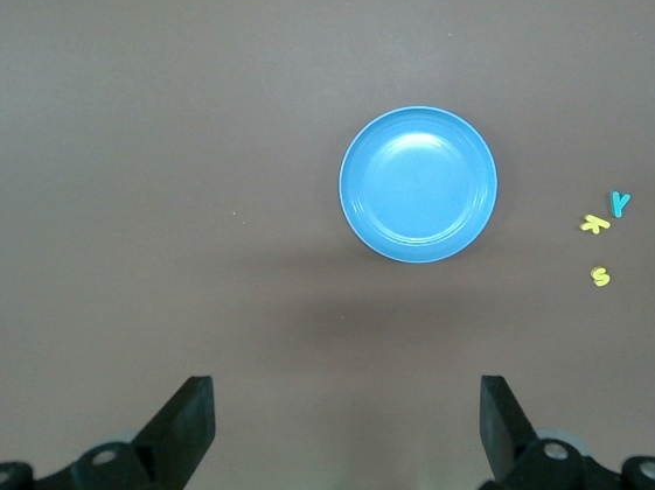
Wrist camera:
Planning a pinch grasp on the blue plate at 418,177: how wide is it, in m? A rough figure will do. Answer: 0.20 metres
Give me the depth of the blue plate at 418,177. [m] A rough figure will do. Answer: 0.58 metres
